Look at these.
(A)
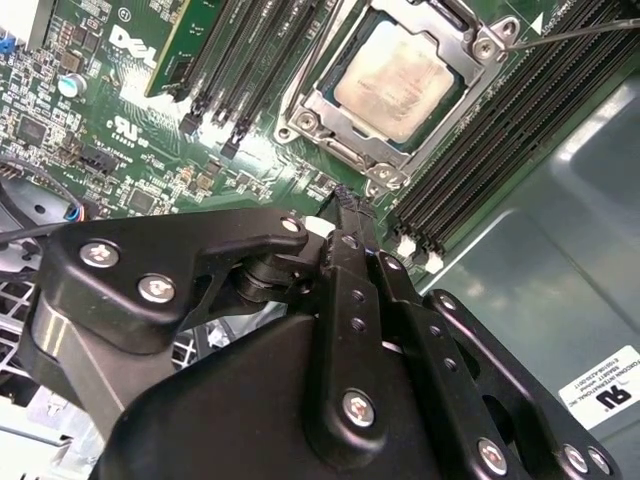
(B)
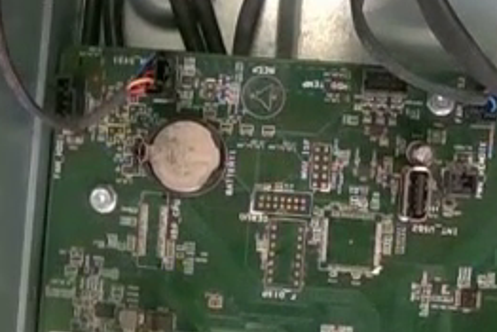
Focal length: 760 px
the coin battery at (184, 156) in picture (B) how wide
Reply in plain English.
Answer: The physical width of the coin battery at (184, 156) in picture (B) comes out to 2.0 cm.
